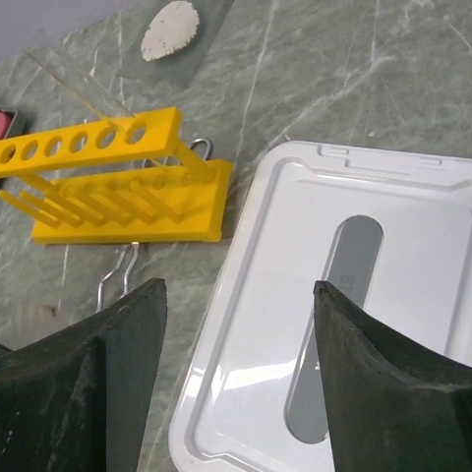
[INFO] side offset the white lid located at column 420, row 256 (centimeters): 12.5 right
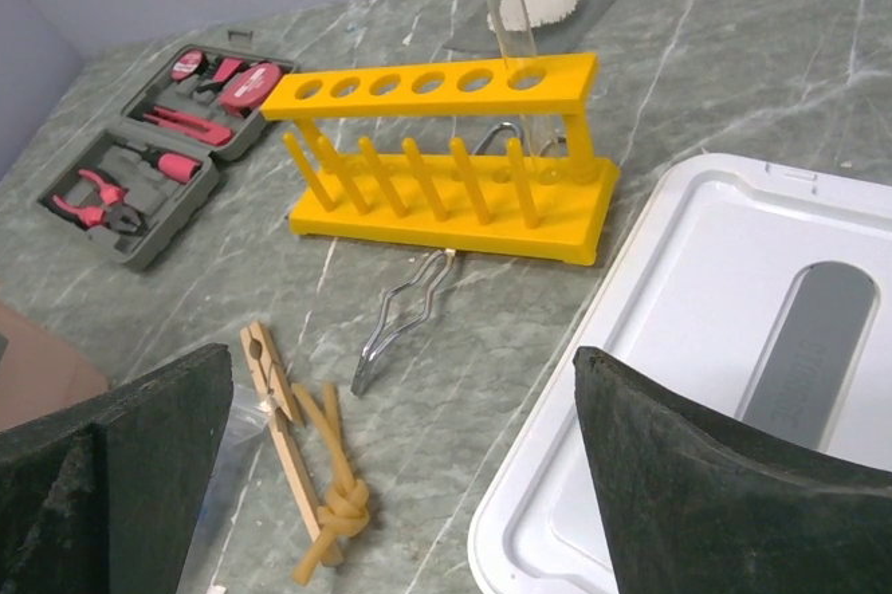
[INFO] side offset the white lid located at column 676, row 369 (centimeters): 13.6 right
